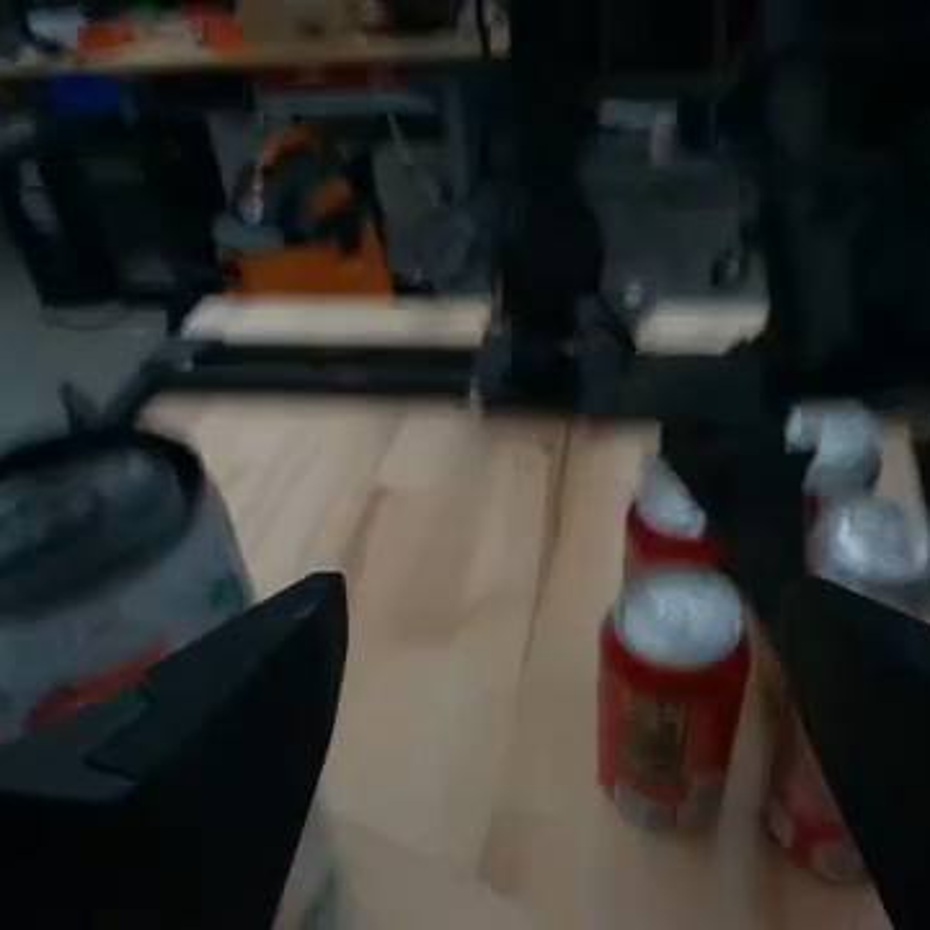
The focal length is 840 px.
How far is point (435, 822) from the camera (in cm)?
41.8
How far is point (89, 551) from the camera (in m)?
0.143
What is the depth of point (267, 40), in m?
2.477
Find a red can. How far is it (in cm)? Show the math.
Position in the image: (672, 631)
Edge pixels: (598, 695), (739, 702)
Span in the image = sqrt((739 - 598)^2 + (702 - 695)^2) = 141 px
Actual span ≈ 6.1 cm
Distance from the camera = focal length * actual span / span in the image = 840 * 6.1 / 141 = 36.3 cm
